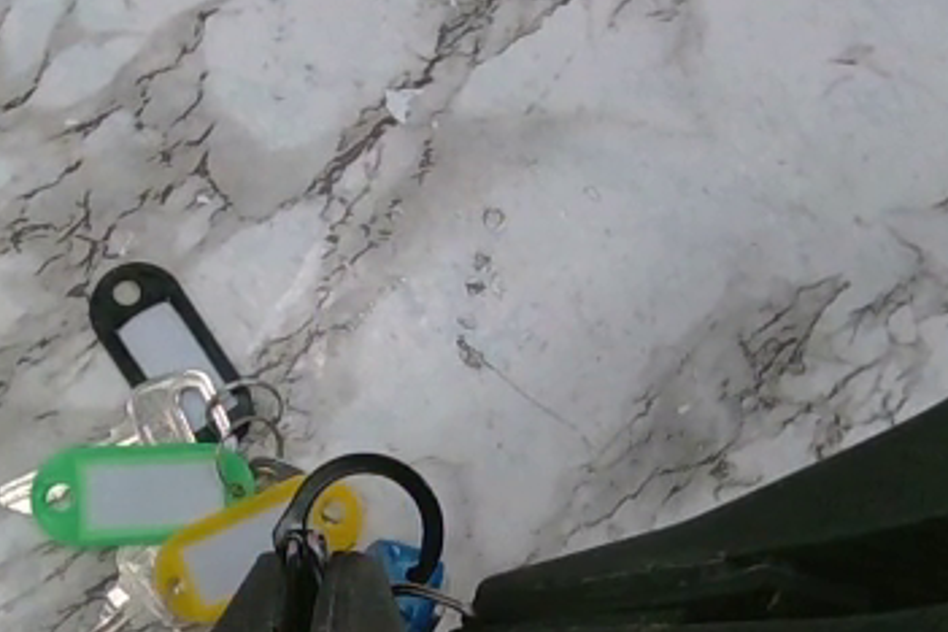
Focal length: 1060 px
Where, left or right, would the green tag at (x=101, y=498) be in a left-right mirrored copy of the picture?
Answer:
right
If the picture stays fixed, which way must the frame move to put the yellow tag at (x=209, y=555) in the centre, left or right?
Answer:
left
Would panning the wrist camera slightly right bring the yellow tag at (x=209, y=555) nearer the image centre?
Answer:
no
